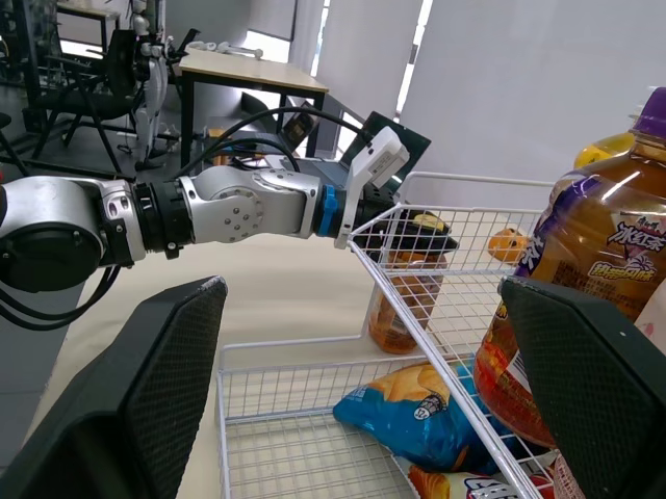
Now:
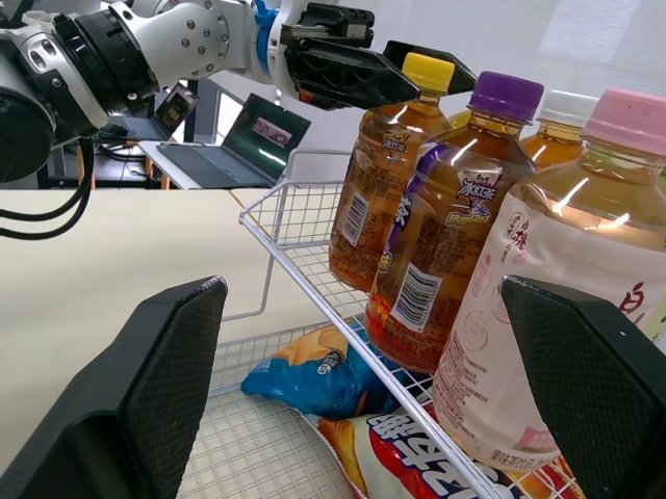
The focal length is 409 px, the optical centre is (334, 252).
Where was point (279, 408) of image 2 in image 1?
[369, 441]
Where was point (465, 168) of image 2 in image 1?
[623, 210]
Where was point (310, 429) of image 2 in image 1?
[399, 473]
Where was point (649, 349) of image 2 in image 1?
on the gripper
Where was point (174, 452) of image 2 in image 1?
on the gripper
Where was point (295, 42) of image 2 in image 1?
moved
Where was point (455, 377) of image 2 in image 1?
hidden
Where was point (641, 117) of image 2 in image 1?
out of view
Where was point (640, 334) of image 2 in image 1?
on the gripper
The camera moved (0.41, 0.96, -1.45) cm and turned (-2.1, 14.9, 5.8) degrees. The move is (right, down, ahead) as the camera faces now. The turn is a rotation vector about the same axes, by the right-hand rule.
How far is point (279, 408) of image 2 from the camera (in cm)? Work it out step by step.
Match in image 1: (369, 441)
Lens distortion: small
With the camera's turn undone = (369, 441) rotated by (2.1, -14.9, -5.8) degrees = (280, 425)
Disparity in y = 425 - 408 = 17 px
Pixels from centre = 425 - 252 = 173 px
Depth = (focal length * move down - pixels from centre * move ahead) / disparity = (409 * 0.96 - 173 * (-1.45)) / 17 = (392.64 - (-250.85)) / 17 = 643.49 / 17 = 37.9 cm
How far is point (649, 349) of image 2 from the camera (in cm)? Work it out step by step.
Match in image 1: it moves with the camera, so can't triangulate
Depth: about 6.5 cm
